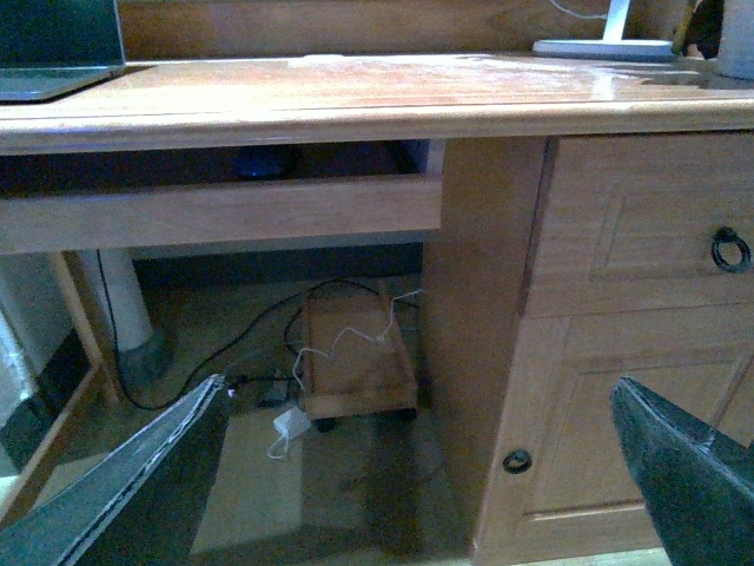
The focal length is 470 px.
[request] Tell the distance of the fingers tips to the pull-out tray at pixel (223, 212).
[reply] 0.346 metres
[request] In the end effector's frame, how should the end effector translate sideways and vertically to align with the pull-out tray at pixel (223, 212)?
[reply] left 0.142 metres, down 0.076 metres
